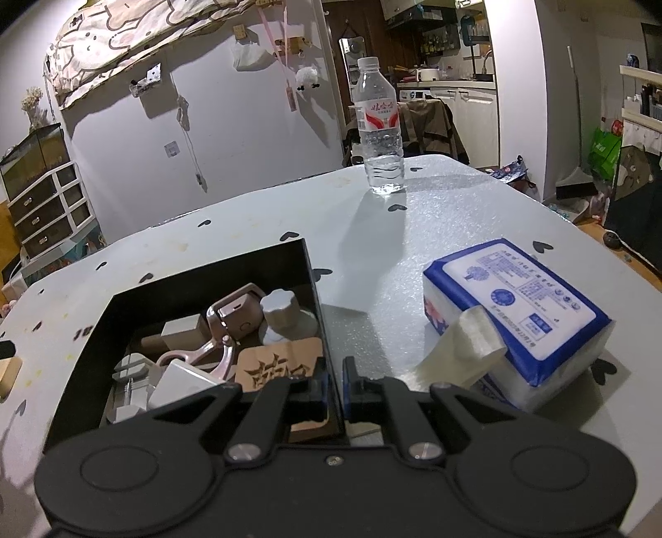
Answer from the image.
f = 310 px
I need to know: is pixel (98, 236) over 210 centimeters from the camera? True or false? false
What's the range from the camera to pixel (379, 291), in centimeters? Somewhere near 28.3 centimeters.
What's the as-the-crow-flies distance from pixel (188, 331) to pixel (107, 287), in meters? 0.322 meters
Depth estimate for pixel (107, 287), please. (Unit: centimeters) Somewhere near 41.5 centimeters.
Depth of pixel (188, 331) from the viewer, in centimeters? Close to 23.5 centimeters.
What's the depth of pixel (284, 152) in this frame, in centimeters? Somewhere near 109.5 centimeters.
